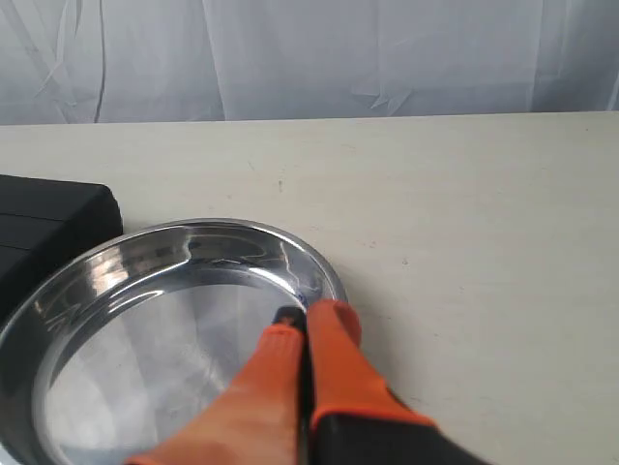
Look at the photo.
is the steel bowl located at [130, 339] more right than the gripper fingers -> No
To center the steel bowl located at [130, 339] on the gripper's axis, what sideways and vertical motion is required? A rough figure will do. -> Shift 13 centimetres left and 14 centimetres down.
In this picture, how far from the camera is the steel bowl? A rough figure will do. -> Its depth is about 36 centimetres.
